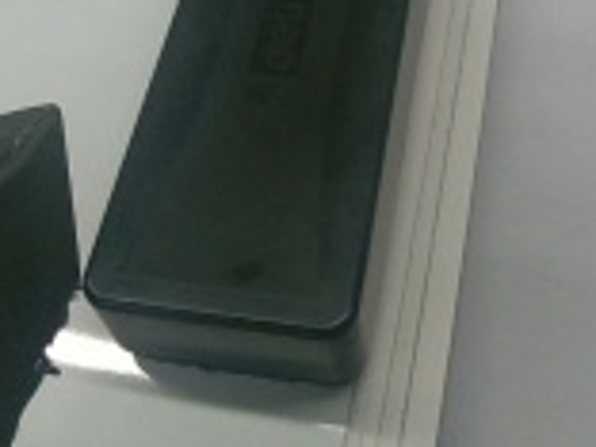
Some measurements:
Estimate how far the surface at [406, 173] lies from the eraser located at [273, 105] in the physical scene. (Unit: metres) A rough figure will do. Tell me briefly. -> Close to 0.04 m.
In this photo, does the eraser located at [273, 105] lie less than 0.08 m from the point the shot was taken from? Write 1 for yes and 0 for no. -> 0
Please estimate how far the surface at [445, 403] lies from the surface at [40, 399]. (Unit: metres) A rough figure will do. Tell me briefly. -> That's roughly 0.08 m.
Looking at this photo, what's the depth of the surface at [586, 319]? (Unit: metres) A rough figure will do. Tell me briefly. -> Roughly 0.17 m.
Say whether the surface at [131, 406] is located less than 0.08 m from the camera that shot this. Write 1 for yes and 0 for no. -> 0
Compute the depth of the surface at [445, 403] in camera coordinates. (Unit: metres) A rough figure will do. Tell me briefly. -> 0.17 m or so.
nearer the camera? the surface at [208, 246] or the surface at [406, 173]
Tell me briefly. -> The surface at [208, 246] is closest.
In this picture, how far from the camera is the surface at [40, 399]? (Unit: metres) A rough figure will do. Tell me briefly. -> Looks like 0.18 m.
